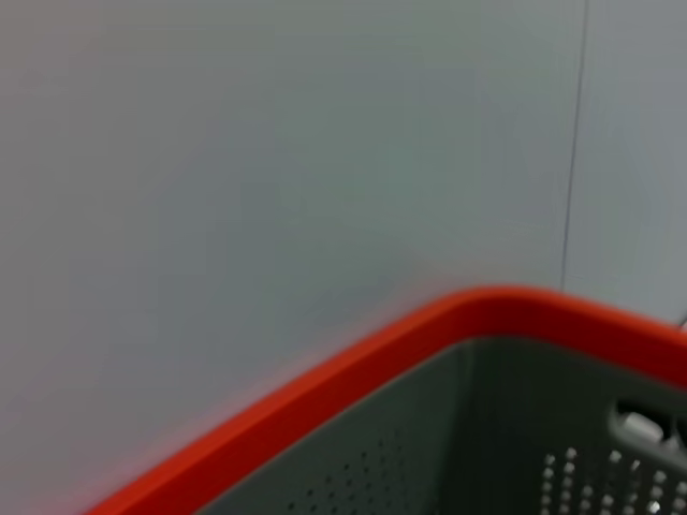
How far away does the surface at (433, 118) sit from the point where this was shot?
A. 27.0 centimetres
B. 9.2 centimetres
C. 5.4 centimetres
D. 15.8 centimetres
A. 27.0 centimetres

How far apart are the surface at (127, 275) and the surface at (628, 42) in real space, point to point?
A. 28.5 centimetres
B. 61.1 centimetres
A. 28.5 centimetres

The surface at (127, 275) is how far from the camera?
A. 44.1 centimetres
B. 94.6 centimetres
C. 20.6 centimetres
C. 20.6 centimetres

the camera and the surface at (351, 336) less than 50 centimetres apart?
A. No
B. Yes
B. Yes

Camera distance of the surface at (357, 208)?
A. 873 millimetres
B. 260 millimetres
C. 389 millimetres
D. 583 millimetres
B. 260 millimetres

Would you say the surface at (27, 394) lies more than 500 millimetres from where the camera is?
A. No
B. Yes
A. No

